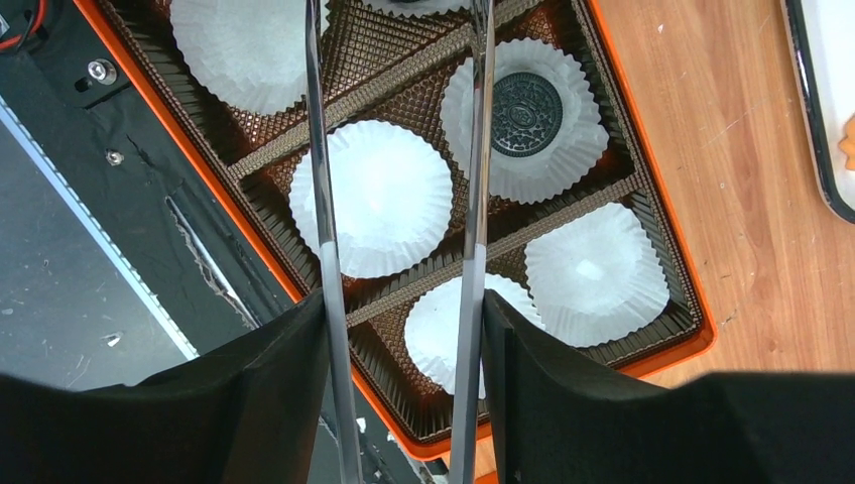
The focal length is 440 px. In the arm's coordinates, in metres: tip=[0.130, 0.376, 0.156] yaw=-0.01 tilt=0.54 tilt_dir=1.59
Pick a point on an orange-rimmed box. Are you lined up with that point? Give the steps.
Orange-rimmed box: pixel (244, 178)
Where the gripper would land: (417, 211)
Error right in the image: about -0.092 m
Error up in the image: about 0.022 m
Image right, in the arm's axes = (cos(yaw), sin(yaw)) = (cos(-0.01), sin(-0.01)) = (1.000, -0.010)
Image up, in the arm's axes = (-sin(yaw), cos(yaw)) = (0.010, 1.000)
Move = error right * image right + error up * image up = -0.092 * (1.000, -0.010) + 0.022 * (0.010, 1.000) = (-0.092, 0.023) m
Goal = tip + move = (0.130, 0.376) + (-0.092, 0.023) = (0.038, 0.399) m
Distance to move = sqrt((-0.092)^2 + 0.023^2) = 0.095 m
Lined up (within 0.02 m)? 0.095 >= 0.02, so no
